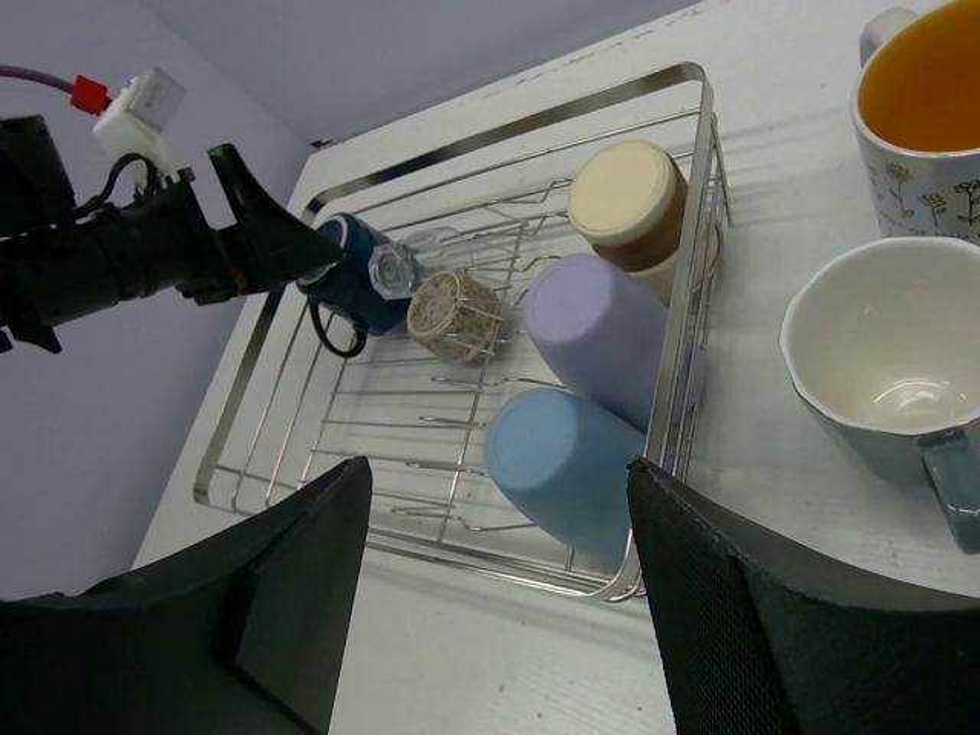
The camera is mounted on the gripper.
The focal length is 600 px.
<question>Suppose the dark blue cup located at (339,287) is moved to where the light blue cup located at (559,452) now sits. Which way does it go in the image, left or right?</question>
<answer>Right</answer>
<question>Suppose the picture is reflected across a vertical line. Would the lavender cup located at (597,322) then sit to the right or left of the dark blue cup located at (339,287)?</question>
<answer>Left</answer>
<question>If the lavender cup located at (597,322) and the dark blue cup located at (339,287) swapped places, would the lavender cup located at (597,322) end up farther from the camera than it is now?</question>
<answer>Yes</answer>
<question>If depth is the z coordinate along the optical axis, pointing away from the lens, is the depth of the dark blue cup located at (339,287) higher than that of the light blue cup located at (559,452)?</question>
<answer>Yes</answer>
